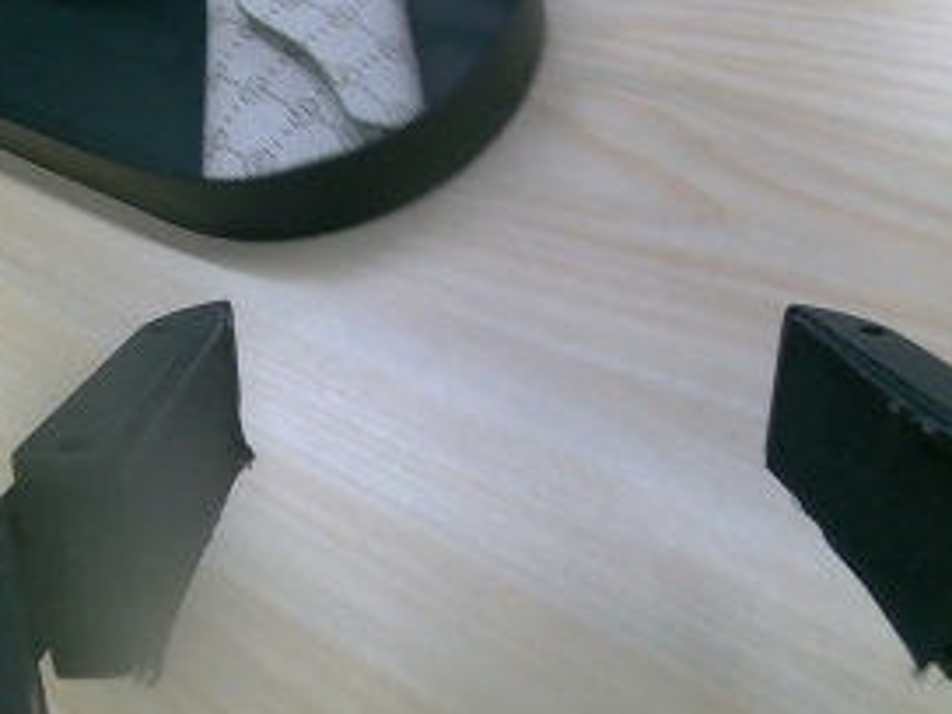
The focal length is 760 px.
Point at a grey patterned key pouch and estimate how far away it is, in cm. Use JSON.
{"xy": [309, 57], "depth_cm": 20.6}
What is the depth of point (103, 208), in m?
0.23
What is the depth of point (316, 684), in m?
0.16
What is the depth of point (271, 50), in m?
0.22
